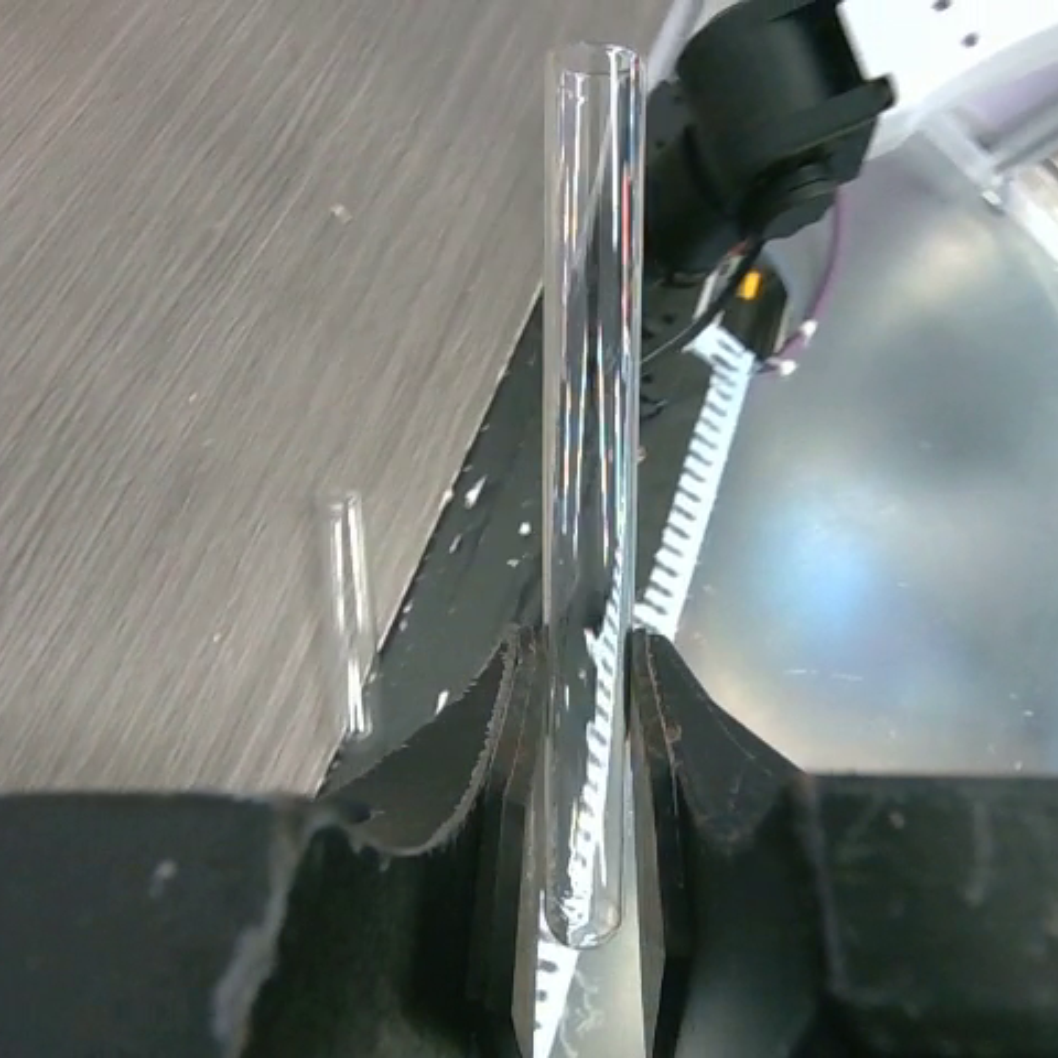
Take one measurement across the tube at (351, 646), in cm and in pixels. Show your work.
True size ≈ 9.8 cm
Edges: (345, 494), (356, 739)
Apparent size = √((356 - 345)² + (739 - 494)²) = 245 px
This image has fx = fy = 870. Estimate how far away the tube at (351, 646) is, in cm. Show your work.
Distance from the camera = focal length × true size / apparent size = 870 × 9.8 / 245 = 34.8 cm
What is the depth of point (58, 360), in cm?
30.9
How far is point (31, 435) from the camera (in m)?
0.299
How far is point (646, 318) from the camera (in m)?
0.447
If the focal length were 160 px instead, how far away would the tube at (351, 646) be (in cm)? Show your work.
Distance from the camera = focal length × true size / apparent size = 160 × 9.8 / 245 = 6.4 cm
